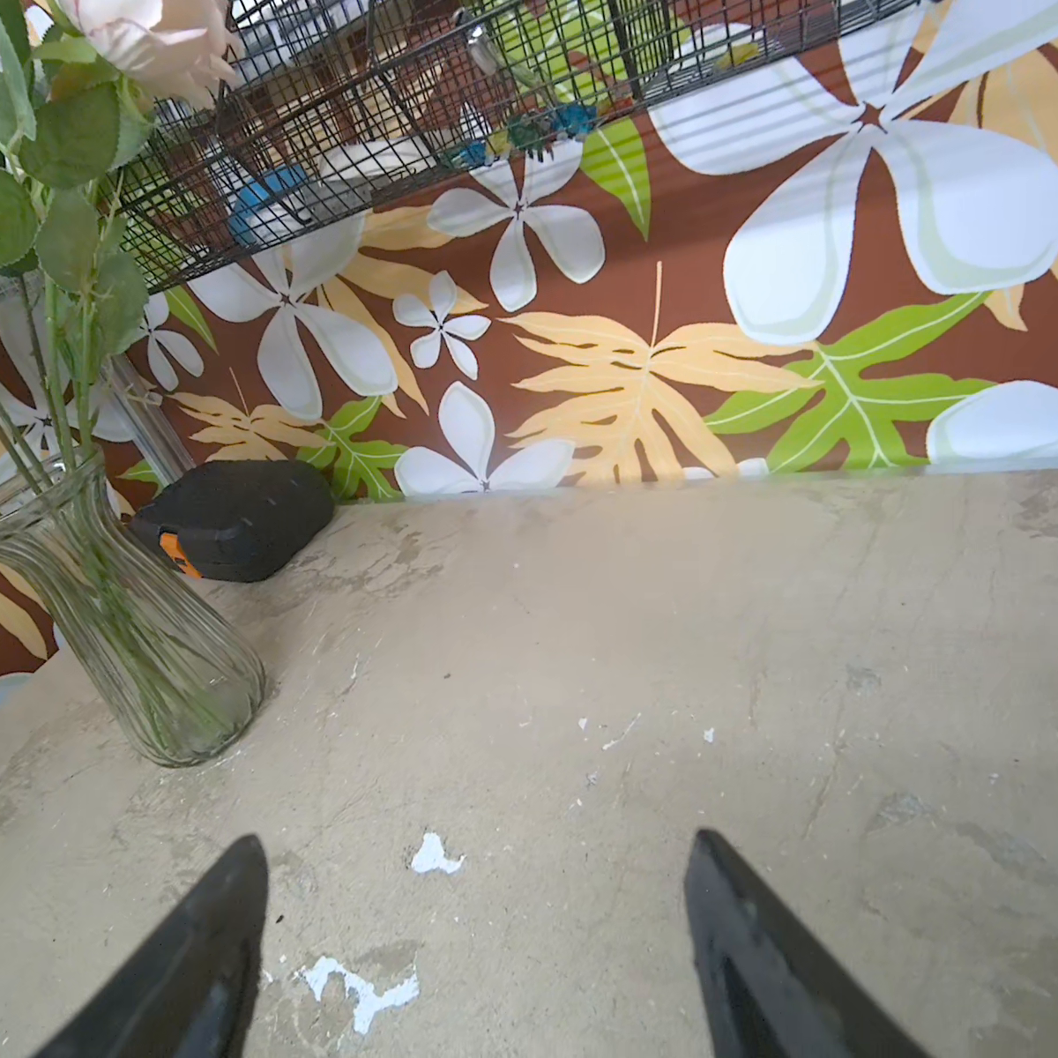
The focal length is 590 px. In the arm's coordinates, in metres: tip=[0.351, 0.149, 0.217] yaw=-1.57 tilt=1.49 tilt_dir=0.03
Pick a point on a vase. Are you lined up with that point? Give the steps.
Vase: pixel (172, 666)
Spot straight below the gripper: below the picture
Gap right in the picture ≈ -0.261 m
Gap up in the picture ≈ 0.246 m
Picture right, in the arm's axes = (cos(yaw), sin(yaw)) = (cos(-1.57), sin(-1.57)) = (0.001, -1.000)
Picture up, in the arm's axes = (-sin(yaw), cos(yaw)) = (1.000, 0.001)
Move = gap right × picture right + gap up × picture up = -0.261 × (0.001, -1.000) + 0.246 × (1.000, 0.001) = (0.246, 0.261) m
New position = tip + move = (0.351, 0.149) + (0.246, 0.261) = (0.597, 0.410) m
Length of the move = √(0.246² + 0.261²) = 0.359 m
Lined up (within 0.02 m)? 0.359 ≥ 0.02, so no
